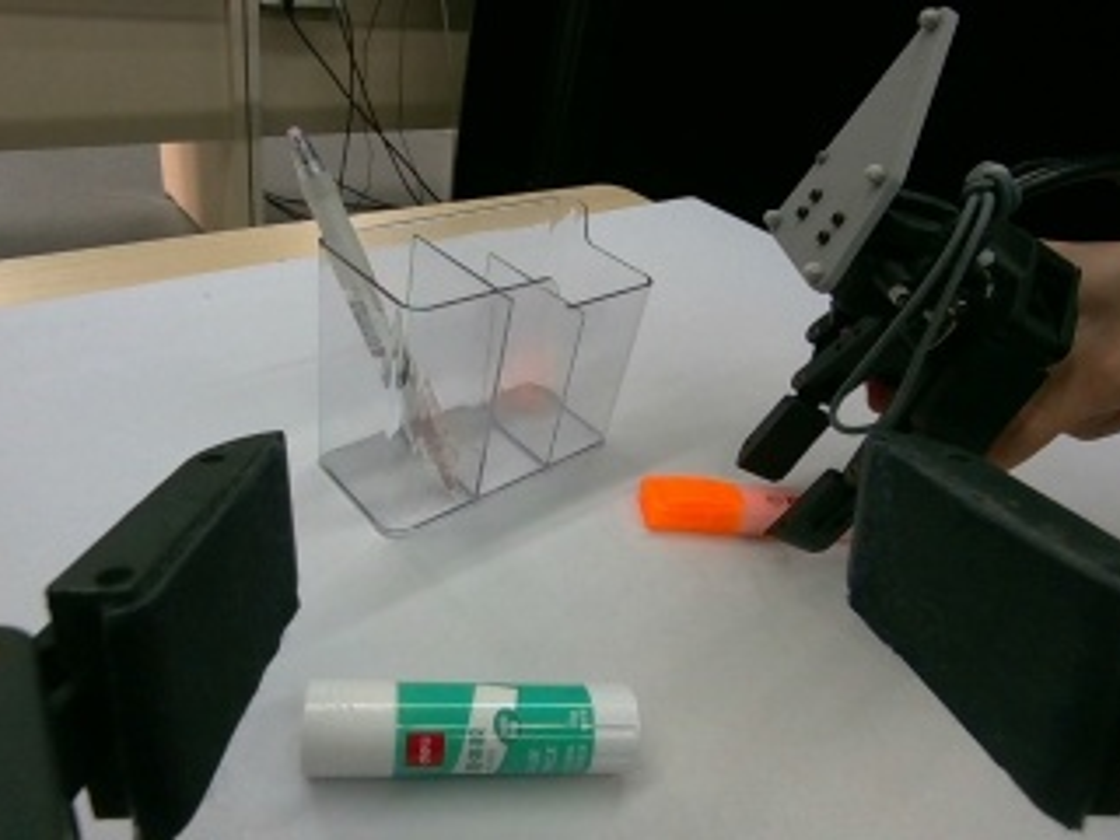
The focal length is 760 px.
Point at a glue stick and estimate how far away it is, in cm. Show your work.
Position in the image: (470, 729)
Edges: (302, 729), (638, 729)
Size in pixels = 638 - 302 = 336 px
Physical size ≈ 9.5 cm
Depth = focal length × physical size / size in pixels = 760 × 9.5 / 336 = 21.5 cm
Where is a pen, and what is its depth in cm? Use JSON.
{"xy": [358, 306], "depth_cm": 26.2}
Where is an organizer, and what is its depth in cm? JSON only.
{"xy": [481, 358], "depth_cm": 26.9}
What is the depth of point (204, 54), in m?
1.521
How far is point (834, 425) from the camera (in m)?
0.300
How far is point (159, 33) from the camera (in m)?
1.454
